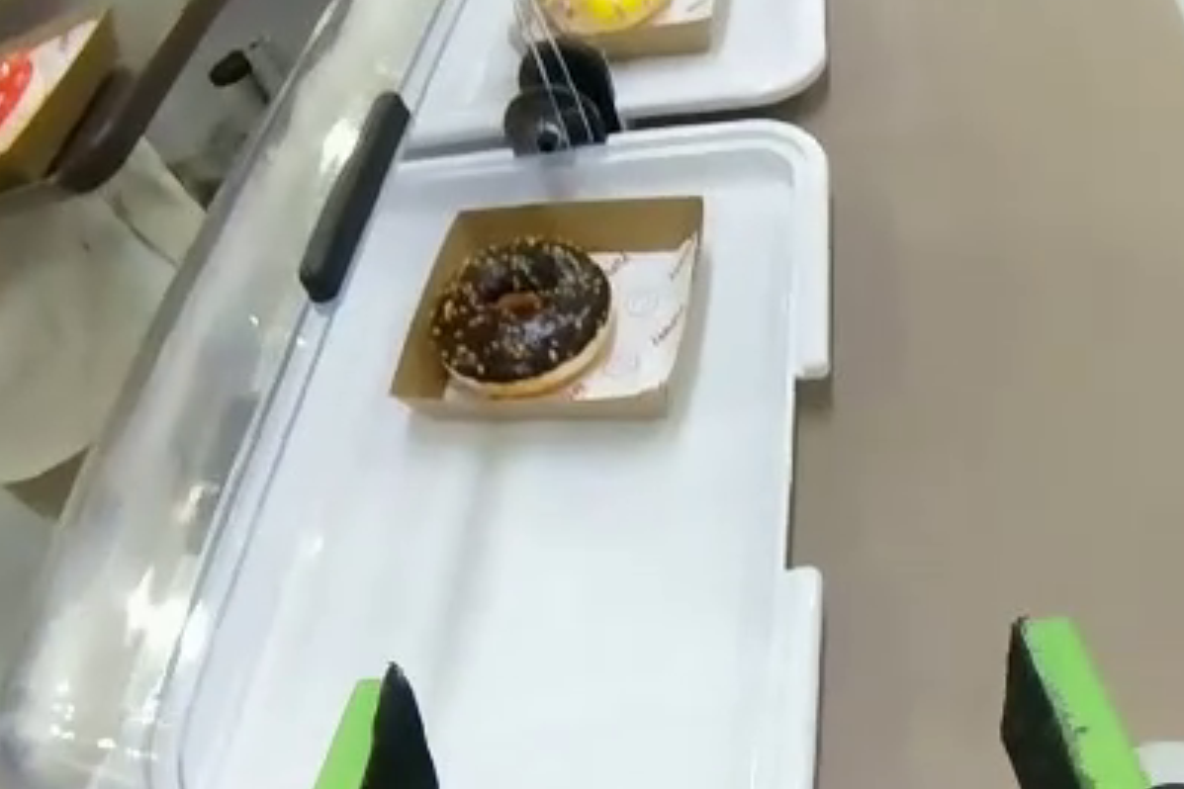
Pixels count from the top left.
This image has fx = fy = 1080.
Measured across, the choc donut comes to nine centimetres.
